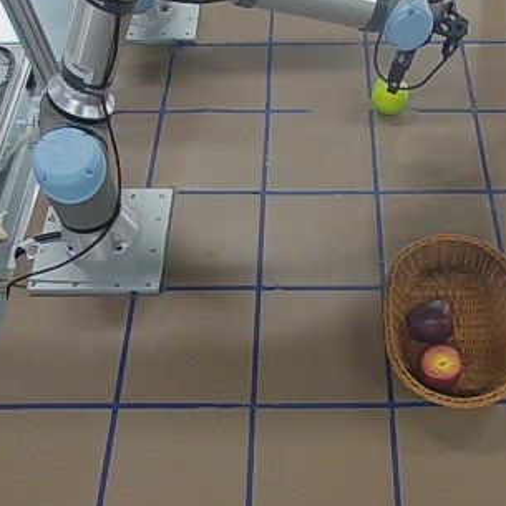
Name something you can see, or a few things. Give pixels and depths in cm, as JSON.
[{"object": "red apple", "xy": [442, 365], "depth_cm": 100.9}]
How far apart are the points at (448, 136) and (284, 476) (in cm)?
84.4
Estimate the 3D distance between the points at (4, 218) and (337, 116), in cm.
149.2
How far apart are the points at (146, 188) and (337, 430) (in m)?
0.658
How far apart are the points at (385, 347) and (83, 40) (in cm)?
71.4
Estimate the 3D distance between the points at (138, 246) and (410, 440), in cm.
63.9
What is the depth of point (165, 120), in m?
1.404
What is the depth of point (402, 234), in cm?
124.2
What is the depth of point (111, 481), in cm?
100.1
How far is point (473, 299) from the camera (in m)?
1.141
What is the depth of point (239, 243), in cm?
123.6
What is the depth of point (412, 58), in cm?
117.3
